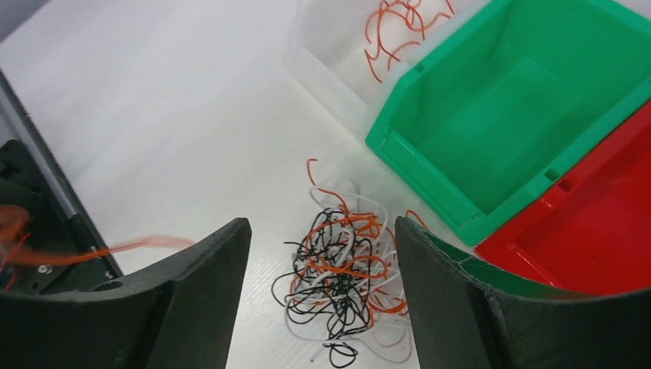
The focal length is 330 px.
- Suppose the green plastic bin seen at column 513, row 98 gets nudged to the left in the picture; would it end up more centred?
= yes
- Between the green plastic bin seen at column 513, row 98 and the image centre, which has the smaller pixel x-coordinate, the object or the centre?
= the centre
